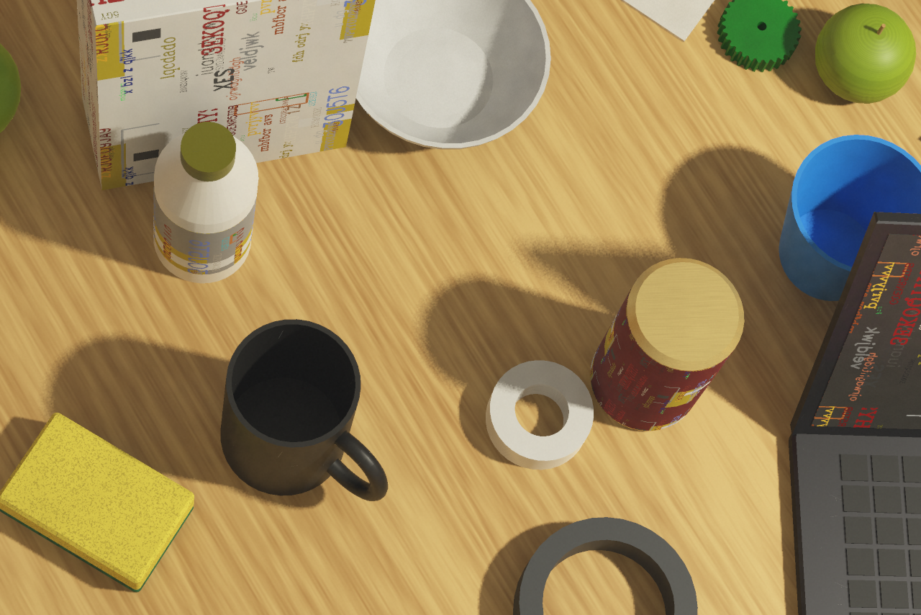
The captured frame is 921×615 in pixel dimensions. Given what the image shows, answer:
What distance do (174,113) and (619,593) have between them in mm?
375

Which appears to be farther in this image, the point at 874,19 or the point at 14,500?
the point at 874,19

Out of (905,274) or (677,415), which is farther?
(677,415)

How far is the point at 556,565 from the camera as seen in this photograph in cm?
136.4

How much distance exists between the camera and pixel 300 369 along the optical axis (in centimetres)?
136.1

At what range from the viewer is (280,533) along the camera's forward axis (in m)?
1.350

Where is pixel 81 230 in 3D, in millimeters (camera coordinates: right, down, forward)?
(-224, -45, 1397)

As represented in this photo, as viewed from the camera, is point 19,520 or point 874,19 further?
point 874,19

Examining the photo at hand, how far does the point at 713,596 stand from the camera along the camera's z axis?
4.495ft

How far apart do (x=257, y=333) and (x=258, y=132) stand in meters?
0.151

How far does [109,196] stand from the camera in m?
1.407

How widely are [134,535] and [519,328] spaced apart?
0.265 metres

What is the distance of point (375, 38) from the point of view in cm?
144.9

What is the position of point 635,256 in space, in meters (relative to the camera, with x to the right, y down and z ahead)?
(0.107, -0.031, 1.437)

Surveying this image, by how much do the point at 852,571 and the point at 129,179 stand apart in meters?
0.483

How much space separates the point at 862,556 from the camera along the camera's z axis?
137.6 centimetres

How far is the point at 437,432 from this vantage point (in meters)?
1.383
